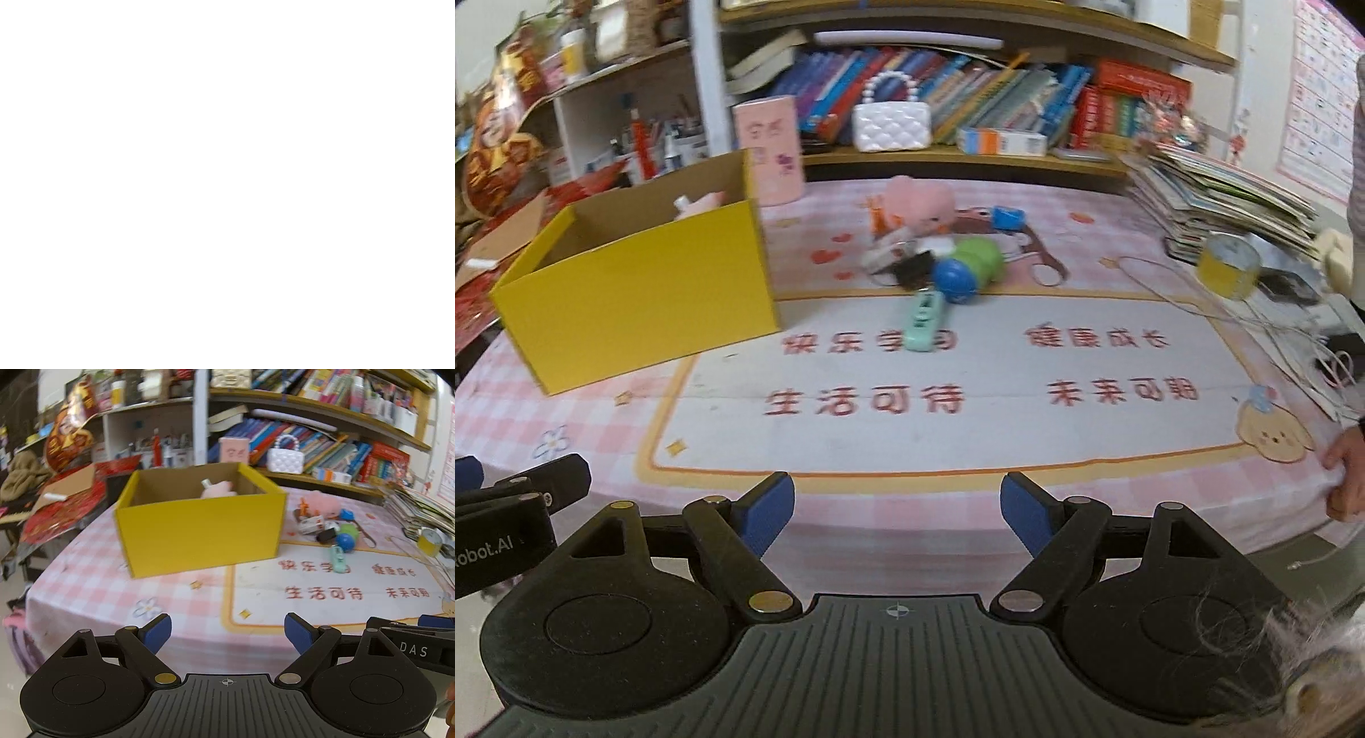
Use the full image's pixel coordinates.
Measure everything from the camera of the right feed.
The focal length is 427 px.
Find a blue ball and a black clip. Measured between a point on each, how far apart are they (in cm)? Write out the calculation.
Blue ball: at (954, 280), depth ≈ 34.2 cm
Black clip: at (910, 267), depth ≈ 36.4 cm
Offset in the image plane ≈ 3.9 cm
Depth offset = 36.4 − 34.2 = 2.2 cm
Distance = √(offset in the image plane² + depth offset²) = √(3.9² + 2.2²) = 4.5 cm
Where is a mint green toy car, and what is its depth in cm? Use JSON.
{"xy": [925, 321], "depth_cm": 31.9}
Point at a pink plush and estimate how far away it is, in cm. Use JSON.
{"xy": [919, 205], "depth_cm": 37.5}
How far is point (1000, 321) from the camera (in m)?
0.34
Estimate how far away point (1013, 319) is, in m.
0.34
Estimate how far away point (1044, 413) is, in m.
0.27
